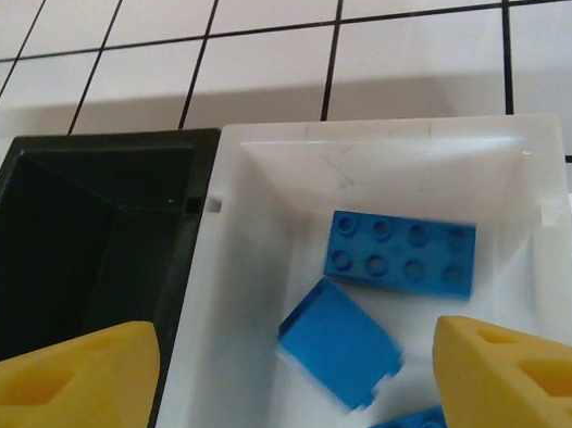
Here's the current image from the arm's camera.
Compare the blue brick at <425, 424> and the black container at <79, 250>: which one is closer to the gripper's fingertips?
the blue brick
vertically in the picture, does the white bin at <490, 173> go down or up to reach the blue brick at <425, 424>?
down
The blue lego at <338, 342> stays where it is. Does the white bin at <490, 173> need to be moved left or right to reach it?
left
